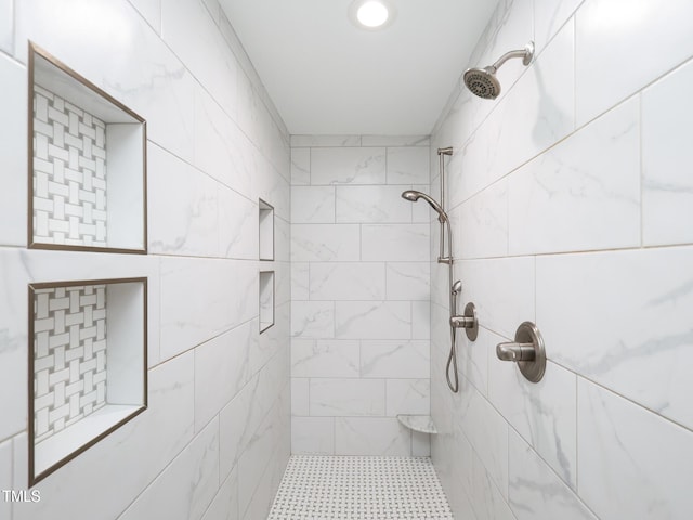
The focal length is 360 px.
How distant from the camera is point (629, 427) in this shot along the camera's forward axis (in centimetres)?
66

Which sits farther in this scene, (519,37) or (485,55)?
(485,55)

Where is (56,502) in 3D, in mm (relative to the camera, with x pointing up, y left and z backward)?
(-399, 477, -596)

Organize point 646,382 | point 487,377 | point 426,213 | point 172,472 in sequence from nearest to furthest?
point 646,382, point 172,472, point 487,377, point 426,213

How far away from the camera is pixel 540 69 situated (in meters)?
0.98

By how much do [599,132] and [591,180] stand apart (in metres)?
0.09

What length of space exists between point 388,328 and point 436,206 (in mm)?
1016

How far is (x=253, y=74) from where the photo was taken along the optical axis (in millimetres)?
1746

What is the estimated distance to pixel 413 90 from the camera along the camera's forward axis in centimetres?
198

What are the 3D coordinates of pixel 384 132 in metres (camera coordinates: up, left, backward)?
(0.92, -0.28, -2.62)

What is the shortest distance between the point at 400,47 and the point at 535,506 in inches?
68.5

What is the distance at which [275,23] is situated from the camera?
4.63 feet

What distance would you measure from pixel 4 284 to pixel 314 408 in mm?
2411

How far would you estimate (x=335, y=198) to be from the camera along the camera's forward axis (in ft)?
8.75

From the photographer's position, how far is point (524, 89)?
1.07 m

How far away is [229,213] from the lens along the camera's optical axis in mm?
1404

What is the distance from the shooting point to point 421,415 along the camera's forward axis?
2.62 meters

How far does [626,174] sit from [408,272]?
2.01 metres

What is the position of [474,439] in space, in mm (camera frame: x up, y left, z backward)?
(-785, -562, -1584)

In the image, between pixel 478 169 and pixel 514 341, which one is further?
pixel 478 169

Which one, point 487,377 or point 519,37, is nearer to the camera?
point 519,37

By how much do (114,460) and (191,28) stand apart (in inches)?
45.4

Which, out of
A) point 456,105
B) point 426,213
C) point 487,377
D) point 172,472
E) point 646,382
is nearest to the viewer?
point 646,382
